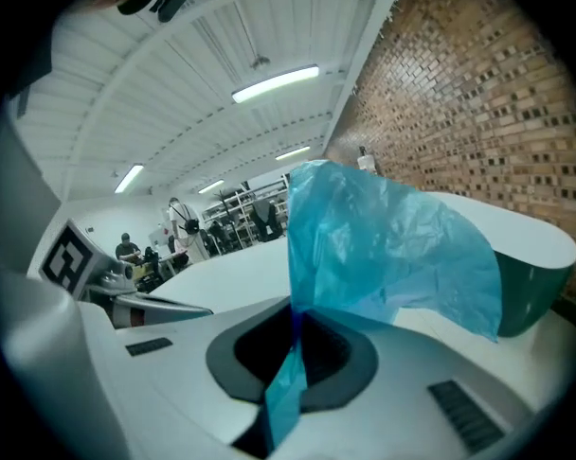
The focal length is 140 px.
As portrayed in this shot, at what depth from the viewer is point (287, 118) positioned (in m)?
2.693

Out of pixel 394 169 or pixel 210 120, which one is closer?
pixel 394 169

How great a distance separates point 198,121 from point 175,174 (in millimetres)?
2141

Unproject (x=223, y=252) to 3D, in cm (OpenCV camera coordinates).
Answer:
(-210.1, 72.2, 437.5)

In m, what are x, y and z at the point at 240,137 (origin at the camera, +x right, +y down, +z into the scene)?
(-1.148, -2.166, 2.912)

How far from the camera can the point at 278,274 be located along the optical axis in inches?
15.80

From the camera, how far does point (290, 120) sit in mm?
2796

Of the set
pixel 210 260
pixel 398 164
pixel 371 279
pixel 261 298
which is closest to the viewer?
pixel 371 279

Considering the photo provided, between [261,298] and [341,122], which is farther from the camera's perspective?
[341,122]

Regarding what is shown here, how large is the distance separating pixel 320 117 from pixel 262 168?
257.0cm

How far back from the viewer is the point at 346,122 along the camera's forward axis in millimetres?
2192

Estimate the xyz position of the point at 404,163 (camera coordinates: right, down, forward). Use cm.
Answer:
(134.7, -78.1, 126.3)

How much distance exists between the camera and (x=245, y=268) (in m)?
0.543

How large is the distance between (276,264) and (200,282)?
35.4cm

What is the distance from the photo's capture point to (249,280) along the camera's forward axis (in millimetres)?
429

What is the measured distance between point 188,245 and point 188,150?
2.090m

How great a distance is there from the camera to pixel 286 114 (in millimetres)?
2495

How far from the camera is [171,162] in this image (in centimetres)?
263.4

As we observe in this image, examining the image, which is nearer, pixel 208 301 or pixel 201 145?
pixel 208 301

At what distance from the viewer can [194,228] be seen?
226.7 cm

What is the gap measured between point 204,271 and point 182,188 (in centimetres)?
494.0

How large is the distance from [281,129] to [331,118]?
1.256 meters

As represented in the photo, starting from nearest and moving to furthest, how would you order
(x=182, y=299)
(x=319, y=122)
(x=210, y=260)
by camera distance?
(x=182, y=299) < (x=210, y=260) < (x=319, y=122)
